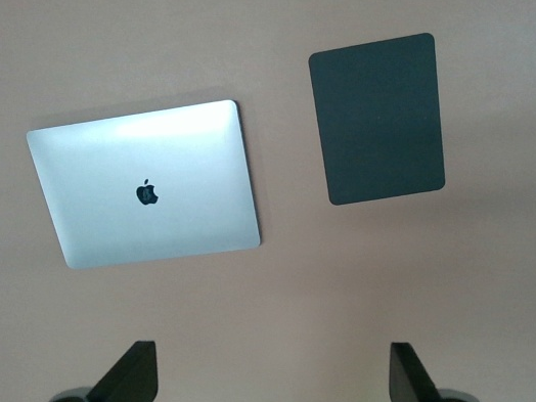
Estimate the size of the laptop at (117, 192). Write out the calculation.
Physical size ≈ 30.2 cm
Edges: (47, 203), (247, 172)
Size in the image = √((247 - 47)² + (203 - 172)²) = 202 px
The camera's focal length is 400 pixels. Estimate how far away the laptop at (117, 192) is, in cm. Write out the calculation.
Distance = focal length × physical size / size in the image = 400 × 30.2 / 202 = 59.8 cm
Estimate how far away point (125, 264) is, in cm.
60.8
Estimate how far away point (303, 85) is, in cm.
52.8
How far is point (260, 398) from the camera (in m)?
0.668
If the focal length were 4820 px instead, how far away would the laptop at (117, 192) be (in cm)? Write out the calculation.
Distance = focal length × physical size / size in the image = 4820 × 30.2 / 202 = 720.6 cm
